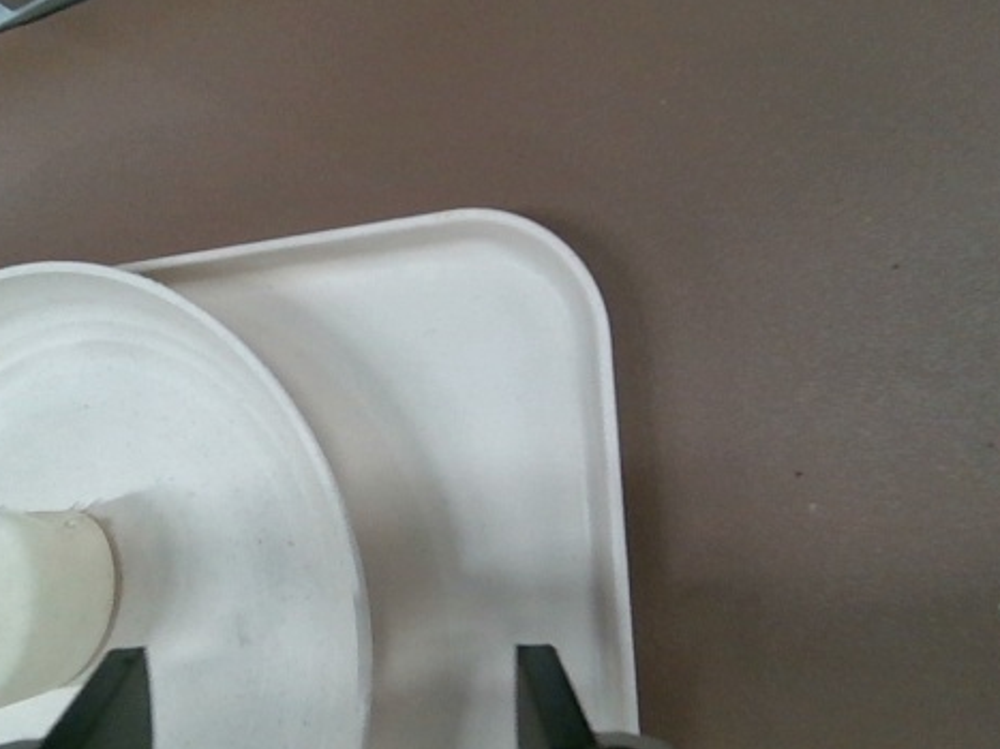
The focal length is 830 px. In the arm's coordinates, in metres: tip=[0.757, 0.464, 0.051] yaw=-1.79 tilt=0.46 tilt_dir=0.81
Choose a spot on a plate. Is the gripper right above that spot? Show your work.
Plate: pixel (54, 384)
Spot straight below the gripper: (409, 636)
Error right in the picture ≈ -0.104 m
Error up in the picture ≈ 0.067 m
Picture right, in the arm's axes = (cos(yaw), sin(yaw)) = (cos(-1.79), sin(-1.79)) = (-0.217, -0.976)
Picture up, in the arm's axes = (-sin(yaw), cos(yaw)) = (0.976, -0.217)
Move = error right × picture right + error up × picture up = -0.104 × (-0.217, -0.976) + 0.067 × (0.976, -0.217) = (0.088, 0.087) m
Target = tip + move = (0.757, 0.464) + (0.088, 0.087) = (0.845, 0.551) m
Length of the move = √(0.088² + 0.087²) = 0.124 m
Lined up (within 0.02 m)? 0.124 ≥ 0.02, so no
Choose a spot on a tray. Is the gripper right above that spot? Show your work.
Tray: pixel (435, 341)
Spot straight below the gripper: (409, 636)
Error right in the picture ≈ 0.009 m
Error up in the picture ≈ 0.073 m
Picture right, in the arm's axes = (cos(yaw), sin(yaw)) = (cos(-1.79), sin(-1.79)) = (-0.217, -0.976)
Picture up, in the arm's axes = (-sin(yaw), cos(yaw)) = (0.976, -0.217)
Move = error right × picture right + error up × picture up = 0.009 × (-0.217, -0.976) + 0.073 × (0.976, -0.217) = (0.069, -0.025) m
Target = tip + move = (0.757, 0.464) + (0.069, -0.025) = (0.826, 0.439) m
Length of the move = √(0.069² + (-0.025)²) = 0.073 m
Lined up (within 0.02 m)? 0.073 ≥ 0.02, so no
